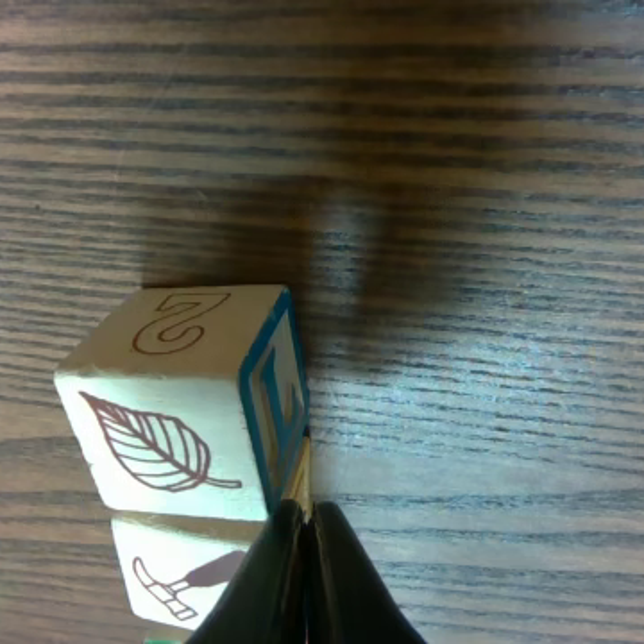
> Measure the gap from the fingertips to the leaf drawing @ [170, 439].
0.027 m
> Operator check: the hammer drawing @ [170, 573] left or right of TCP?
left
> image from the wrist: is it up or down to get on the hammer drawing @ [170, 573]
down
